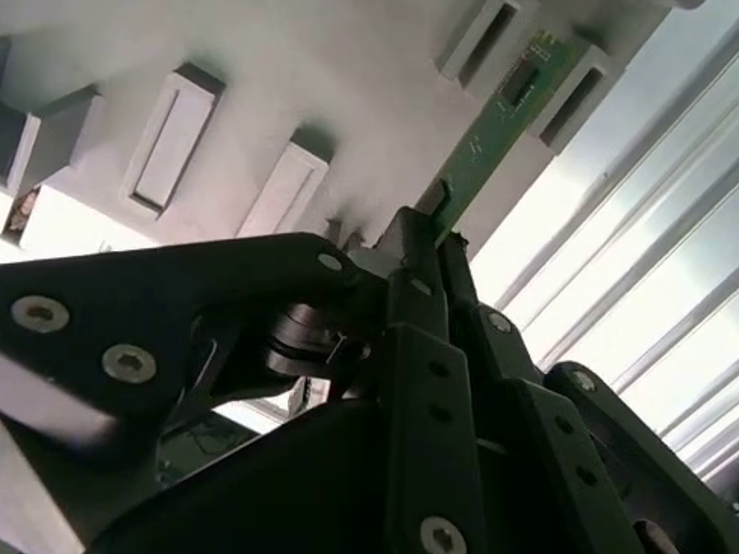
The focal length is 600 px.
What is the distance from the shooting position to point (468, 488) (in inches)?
2.81

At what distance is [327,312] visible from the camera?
111 mm

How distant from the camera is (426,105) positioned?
22.2 cm

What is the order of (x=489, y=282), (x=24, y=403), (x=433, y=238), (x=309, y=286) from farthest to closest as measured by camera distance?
(x=489, y=282), (x=433, y=238), (x=309, y=286), (x=24, y=403)

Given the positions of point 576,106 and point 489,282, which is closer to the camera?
point 576,106

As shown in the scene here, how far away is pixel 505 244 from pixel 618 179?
0.053 m

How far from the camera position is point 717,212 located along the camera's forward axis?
0.806 ft

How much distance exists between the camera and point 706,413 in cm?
29.8

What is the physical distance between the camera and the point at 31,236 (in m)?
0.266

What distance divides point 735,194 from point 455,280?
170mm

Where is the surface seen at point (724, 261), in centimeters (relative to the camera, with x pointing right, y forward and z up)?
(15.5, 25.6, 0.7)

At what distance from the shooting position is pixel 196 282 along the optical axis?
91mm

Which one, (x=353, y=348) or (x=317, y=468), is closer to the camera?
(x=317, y=468)

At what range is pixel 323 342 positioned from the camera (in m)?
0.112

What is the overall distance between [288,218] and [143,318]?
0.160m

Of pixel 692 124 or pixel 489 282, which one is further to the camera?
pixel 489 282

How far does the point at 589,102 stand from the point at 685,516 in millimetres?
144

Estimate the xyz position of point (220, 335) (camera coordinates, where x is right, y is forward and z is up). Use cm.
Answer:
(-2.4, 9.8, -0.9)

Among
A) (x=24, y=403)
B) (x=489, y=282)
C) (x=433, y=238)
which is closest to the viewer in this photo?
(x=24, y=403)

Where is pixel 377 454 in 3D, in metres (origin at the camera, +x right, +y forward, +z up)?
(0.001, 0.076, -0.023)

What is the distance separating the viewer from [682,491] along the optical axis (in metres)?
0.096

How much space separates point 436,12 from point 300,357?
5.85 inches

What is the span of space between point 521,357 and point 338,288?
0.038 metres
